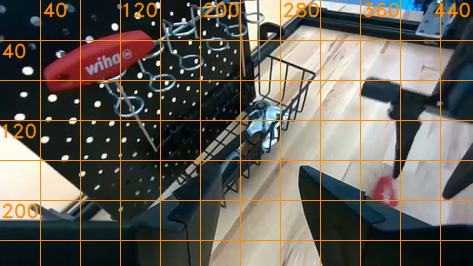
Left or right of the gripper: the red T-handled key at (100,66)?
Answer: Going by the photo, left.
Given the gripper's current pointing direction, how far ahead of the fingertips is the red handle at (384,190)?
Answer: 7.4 inches from the fingertips.
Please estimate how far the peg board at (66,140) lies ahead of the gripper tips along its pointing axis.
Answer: 4.1 inches from the fingertips.
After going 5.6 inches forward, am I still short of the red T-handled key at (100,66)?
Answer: No
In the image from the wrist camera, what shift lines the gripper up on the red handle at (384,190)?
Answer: Translate 7.5 inches to the right and 5.1 inches down.
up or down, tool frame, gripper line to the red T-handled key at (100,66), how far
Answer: Estimate: 1.7 inches up.
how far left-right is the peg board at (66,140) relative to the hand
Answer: Best guess: 6.6 inches to the left.
